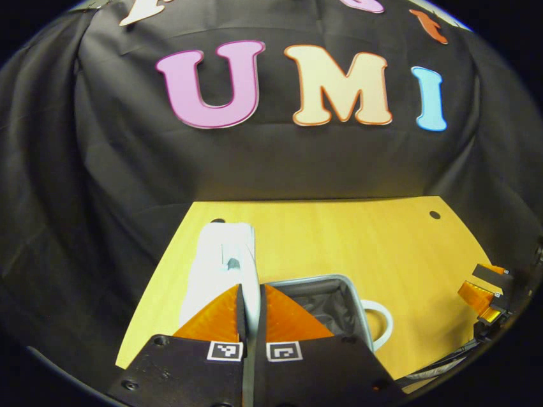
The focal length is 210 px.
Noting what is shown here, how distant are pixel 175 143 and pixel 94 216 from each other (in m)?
0.50

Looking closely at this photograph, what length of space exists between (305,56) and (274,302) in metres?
0.62

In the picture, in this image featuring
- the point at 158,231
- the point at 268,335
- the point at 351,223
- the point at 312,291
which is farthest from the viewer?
the point at 158,231

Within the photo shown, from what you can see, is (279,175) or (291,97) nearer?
(291,97)

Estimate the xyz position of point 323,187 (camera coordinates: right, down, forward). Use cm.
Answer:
(19.3, -6.6, 74.2)

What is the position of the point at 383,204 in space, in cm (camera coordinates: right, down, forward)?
(45.4, 0.5, 73.5)

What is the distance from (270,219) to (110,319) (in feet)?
2.81

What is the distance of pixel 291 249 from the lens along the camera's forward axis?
1.886ft

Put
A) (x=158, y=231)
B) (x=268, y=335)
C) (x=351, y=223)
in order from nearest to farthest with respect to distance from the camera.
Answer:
1. (x=268, y=335)
2. (x=351, y=223)
3. (x=158, y=231)

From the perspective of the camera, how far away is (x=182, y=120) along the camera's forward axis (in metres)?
0.54

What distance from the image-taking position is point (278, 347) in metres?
0.06

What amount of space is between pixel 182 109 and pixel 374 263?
30.04 inches

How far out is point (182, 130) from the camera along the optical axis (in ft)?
1.86

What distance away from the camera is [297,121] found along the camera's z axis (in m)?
0.57

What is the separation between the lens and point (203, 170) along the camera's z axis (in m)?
0.68

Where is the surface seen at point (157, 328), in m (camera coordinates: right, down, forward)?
(-0.252, 0.331, 0.330)

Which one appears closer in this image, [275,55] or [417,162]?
[275,55]

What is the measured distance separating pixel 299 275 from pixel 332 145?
0.46 metres

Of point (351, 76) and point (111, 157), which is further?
point (111, 157)

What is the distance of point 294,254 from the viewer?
1.826 ft

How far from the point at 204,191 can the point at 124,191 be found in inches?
14.41

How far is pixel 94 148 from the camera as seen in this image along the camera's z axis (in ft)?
1.81

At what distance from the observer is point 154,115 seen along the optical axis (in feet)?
1.71
